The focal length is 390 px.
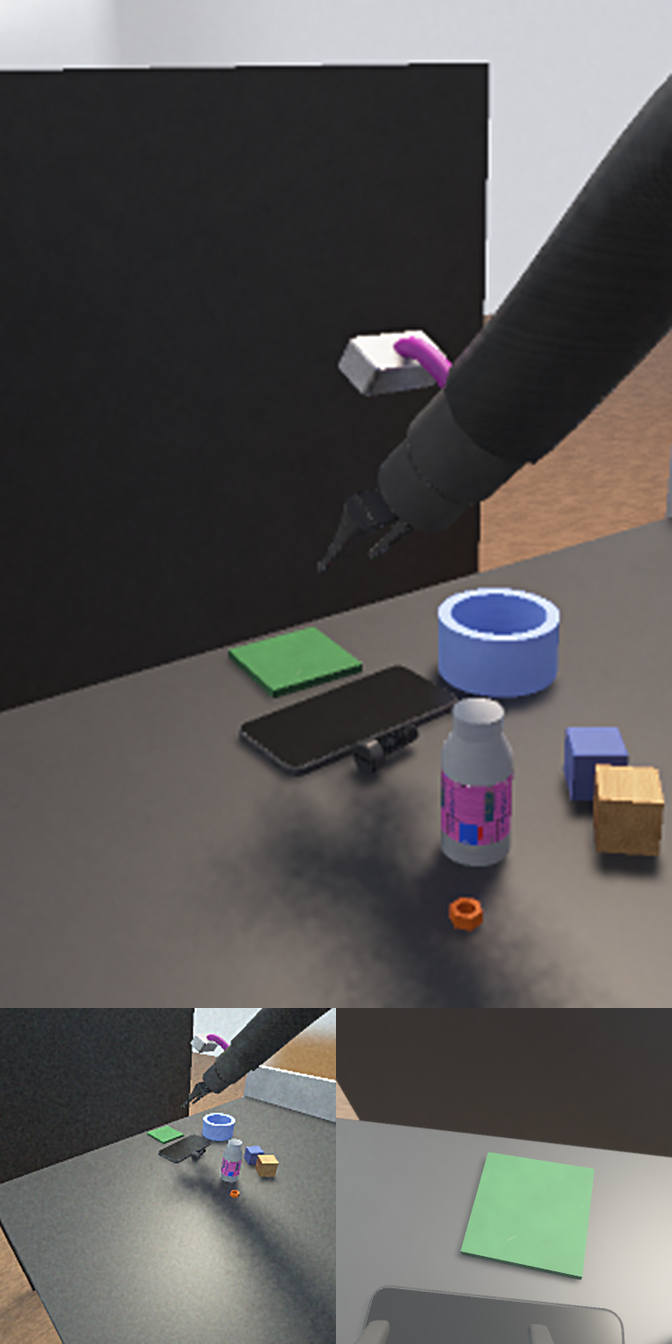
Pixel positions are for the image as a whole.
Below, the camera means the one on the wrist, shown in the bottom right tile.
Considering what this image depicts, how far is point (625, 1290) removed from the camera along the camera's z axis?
252 mm

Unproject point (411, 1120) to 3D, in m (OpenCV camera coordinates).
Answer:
(-0.227, -0.136, 0.938)

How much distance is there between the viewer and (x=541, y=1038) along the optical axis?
653 millimetres

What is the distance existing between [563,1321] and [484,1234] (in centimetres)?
7.4

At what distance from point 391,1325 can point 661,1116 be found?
691 mm

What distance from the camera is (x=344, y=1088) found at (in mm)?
870

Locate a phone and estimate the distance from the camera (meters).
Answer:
(489, 1334), 0.234 meters

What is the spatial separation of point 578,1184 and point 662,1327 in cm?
10.2

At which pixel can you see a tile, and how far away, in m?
(531, 1215), 0.271 m

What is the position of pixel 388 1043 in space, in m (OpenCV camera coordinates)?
(-0.221, -0.254, 0.722)

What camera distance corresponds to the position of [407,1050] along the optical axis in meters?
0.731

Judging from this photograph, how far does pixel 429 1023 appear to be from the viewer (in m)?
0.664

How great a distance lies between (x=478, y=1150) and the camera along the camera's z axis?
30.8cm

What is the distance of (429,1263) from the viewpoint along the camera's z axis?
26.4 centimetres

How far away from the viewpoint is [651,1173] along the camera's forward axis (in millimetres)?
292
